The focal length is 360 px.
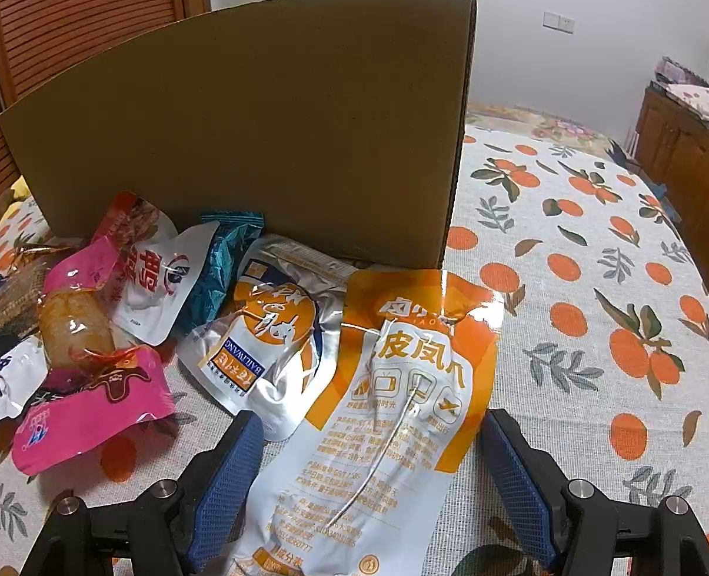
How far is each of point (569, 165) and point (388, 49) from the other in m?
0.245

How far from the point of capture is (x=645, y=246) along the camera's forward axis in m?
0.187

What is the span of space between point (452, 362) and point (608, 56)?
2.231m

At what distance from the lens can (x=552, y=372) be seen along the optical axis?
0.421 ft

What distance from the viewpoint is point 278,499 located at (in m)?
0.087

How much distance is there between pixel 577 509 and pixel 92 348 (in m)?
0.170

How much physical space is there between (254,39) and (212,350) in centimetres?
11.7

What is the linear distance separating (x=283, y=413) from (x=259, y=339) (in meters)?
0.030

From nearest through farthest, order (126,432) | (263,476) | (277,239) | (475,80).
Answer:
(263,476) → (126,432) → (277,239) → (475,80)

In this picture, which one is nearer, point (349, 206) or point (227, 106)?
point (227, 106)

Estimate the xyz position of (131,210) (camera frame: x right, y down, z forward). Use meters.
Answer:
(-0.124, -0.046, 0.171)

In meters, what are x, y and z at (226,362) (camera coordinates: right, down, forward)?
(-0.048, 0.027, 0.127)

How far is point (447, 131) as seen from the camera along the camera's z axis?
11.8 cm

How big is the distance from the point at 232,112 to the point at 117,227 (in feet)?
0.319

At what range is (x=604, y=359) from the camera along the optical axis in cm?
13.0

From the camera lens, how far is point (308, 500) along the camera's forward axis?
0.283ft

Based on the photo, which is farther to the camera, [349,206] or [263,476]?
[349,206]

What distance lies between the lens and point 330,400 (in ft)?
0.385

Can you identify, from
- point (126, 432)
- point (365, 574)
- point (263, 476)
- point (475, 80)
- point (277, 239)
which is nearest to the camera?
point (365, 574)

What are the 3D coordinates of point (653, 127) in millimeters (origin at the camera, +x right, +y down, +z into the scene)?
(1568, -914, 1295)

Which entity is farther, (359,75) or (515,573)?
(359,75)

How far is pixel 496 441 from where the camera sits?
9.4 centimetres

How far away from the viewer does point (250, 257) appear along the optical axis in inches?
6.31
